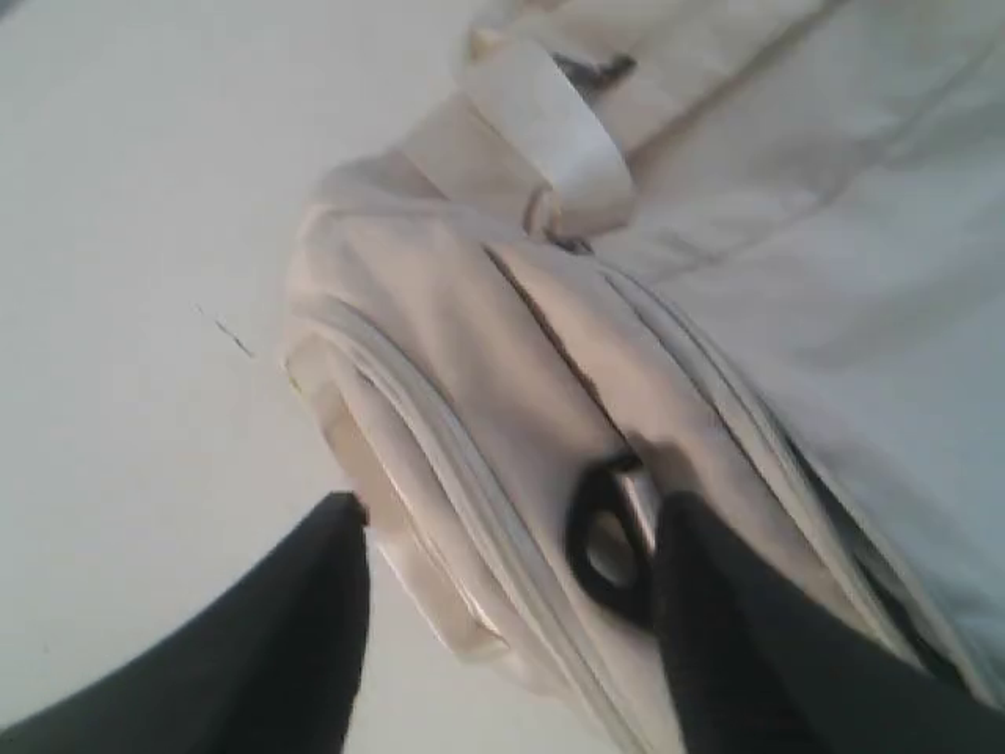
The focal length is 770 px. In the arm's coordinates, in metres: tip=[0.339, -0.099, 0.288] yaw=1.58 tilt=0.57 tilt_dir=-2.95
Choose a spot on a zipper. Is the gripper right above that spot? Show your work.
Zipper: at (500, 534)
Going straight down, the gripper lands at: (545, 527)
Gap right in the image ~ -0.011 m
Gap up in the image ~ -0.002 m
Image right, in the arm's axes = (cos(yaw), sin(yaw)) = (cos(1.58), sin(1.58)) = (-0.009, 1.000)
Image up, in the arm's axes = (-sin(yaw), cos(yaw)) = (-1.000, -0.009)
Move = gap right * image right + gap up * image up = -0.011 * (-0.009, 1.000) + (-0.002) * (-1.000, -0.009) = (0.002, -0.011) m
Target = tip + move = (0.339, -0.099) + (0.002, -0.011) = (0.341, -0.110) m
Length of the move = sqrt(0.002**2 + (-0.011)**2) = 0.011 m
Lined up (within 0.02 m)? 0.011 < 0.02, so yes
